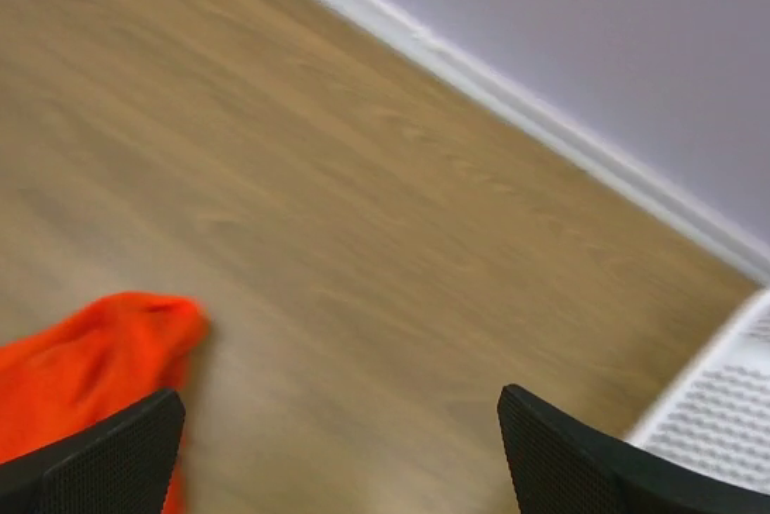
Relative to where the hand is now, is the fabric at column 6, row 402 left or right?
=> left
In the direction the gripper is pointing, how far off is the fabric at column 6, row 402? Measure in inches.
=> 4.4
